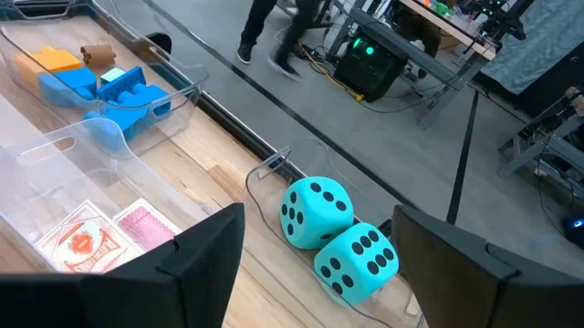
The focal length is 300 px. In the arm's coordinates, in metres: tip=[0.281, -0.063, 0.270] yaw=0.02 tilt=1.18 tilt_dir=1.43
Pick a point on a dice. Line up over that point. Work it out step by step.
Dice: pixel (317, 206)
Where the gripper would land: below the image
Error right in the image ≈ 0.106 m
Error up in the image ≈ 0.178 m
Image right, in the arm's axes = (cos(yaw), sin(yaw)) = (cos(0.02), sin(0.02)) = (1.000, 0.020)
Image up, in the arm's axes = (-sin(yaw), cos(yaw)) = (-0.020, 1.000)
Move = error right × image right + error up × image up = 0.106 × (1.000, 0.020) + 0.178 × (-0.020, 1.000) = (0.102, 0.180) m
New position = tip + move = (0.281, -0.063) + (0.102, 0.180) = (0.383, 0.117) m
Distance to move = √(0.102² + 0.180²) = 0.207 m
Lined up before the move (within 0.02 m)? 0.207 ≥ 0.02, so no
